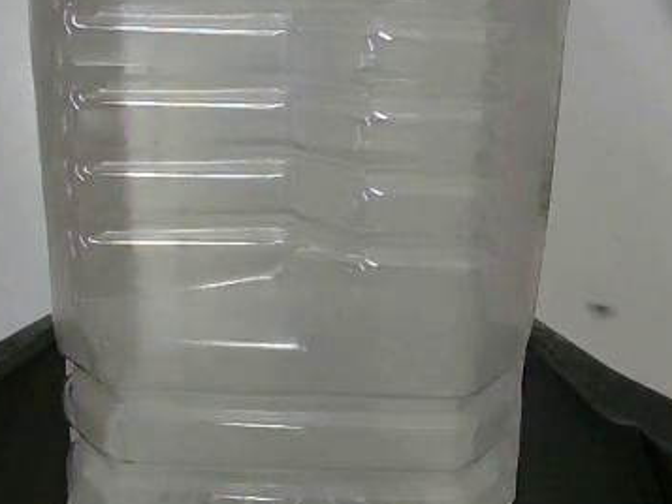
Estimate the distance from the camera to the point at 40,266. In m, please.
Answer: 0.405
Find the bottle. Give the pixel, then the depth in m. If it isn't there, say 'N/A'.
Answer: 302,211, 0.122m
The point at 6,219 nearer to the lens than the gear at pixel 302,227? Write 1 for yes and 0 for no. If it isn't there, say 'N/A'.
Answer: N/A
